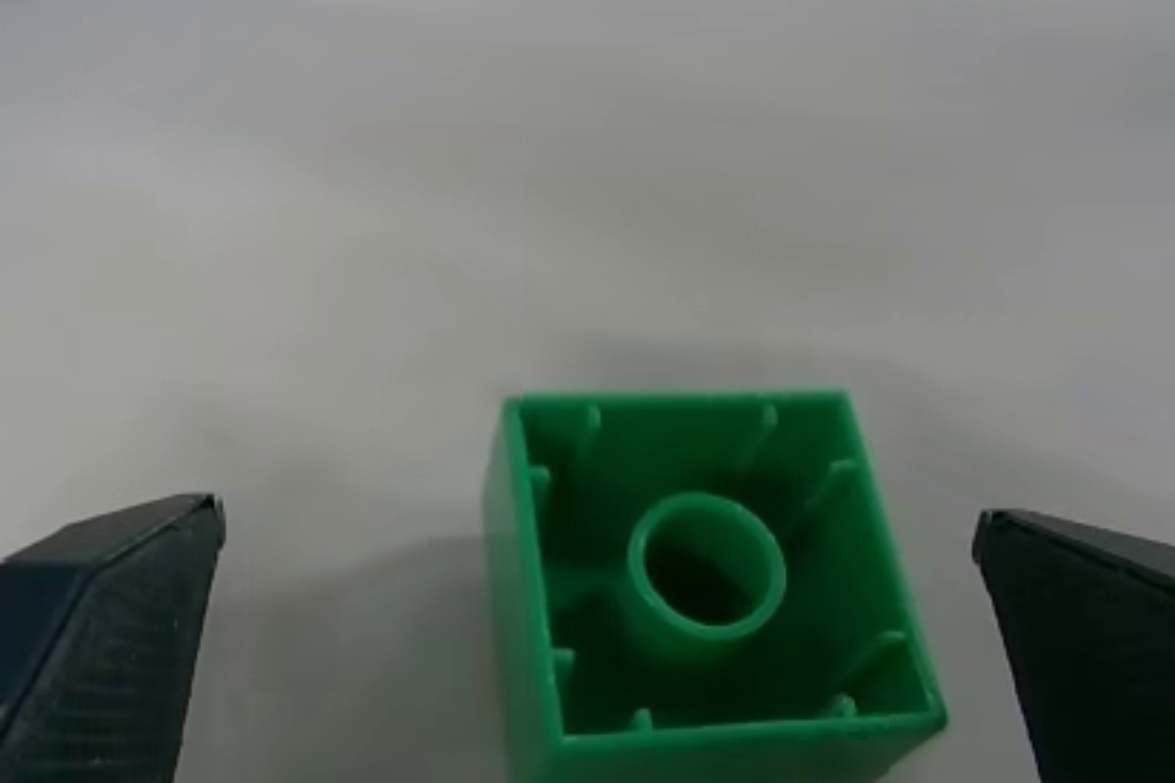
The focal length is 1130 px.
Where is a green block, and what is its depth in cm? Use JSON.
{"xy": [741, 624], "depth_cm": 10.1}
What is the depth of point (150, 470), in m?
0.116
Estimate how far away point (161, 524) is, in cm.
8.7
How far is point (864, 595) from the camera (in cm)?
10.3
